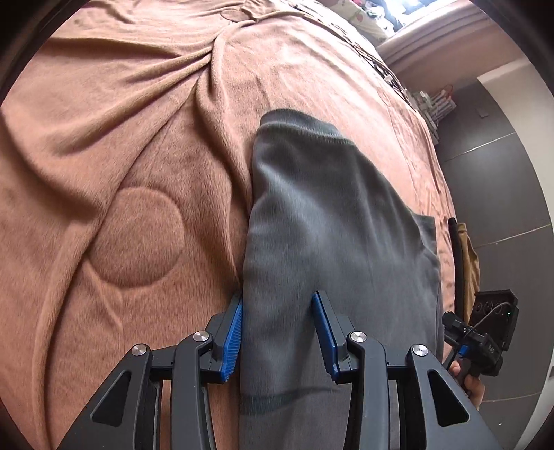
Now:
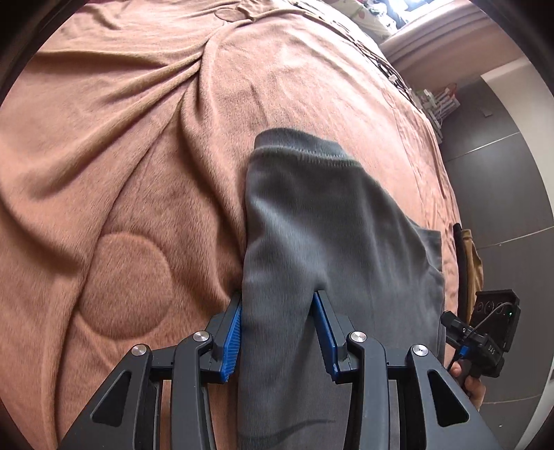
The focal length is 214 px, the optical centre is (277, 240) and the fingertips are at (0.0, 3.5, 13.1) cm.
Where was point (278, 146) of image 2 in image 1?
[281, 122]
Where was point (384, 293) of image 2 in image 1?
[382, 263]
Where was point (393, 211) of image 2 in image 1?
[386, 188]
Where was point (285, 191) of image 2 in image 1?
[287, 159]
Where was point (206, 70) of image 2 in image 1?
[217, 61]
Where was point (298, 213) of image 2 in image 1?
[299, 178]
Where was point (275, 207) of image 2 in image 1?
[279, 171]
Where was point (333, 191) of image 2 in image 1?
[330, 164]
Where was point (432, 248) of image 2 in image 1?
[427, 232]
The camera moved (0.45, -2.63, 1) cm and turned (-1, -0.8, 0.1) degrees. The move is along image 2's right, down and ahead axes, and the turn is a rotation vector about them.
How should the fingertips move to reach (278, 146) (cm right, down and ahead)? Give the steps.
Same point in image 1: (281, 122)
Lens distortion: too large to triangulate
Depth by eye ≈ 11.8 cm
Right of the camera ≈ 0.0 cm
Down from the camera ≈ -5.6 cm
From the fingertips = (right, down, depth) - fingertips = (0.0, -5.6, 11.8) - (0.0, 3.5, 13.1) = (0.0, -9.1, -1.3) cm
If I closed now, would that point be between the fingertips? no
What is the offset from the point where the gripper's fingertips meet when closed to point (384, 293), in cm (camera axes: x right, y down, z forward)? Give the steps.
Same point in image 1: (382, 263)
Lens distortion: too large to triangulate
Depth by eye ≈ 14.8 cm
Right of the camera ≈ 8.4 cm
Down from the camera ≈ 4.1 cm
From the fingertips = (right, down, depth) - fingertips = (8.4, 4.1, 14.8) - (0.0, 3.5, 13.1) = (8.4, 0.6, 1.7) cm
If I closed now, would that point be between the fingertips? no
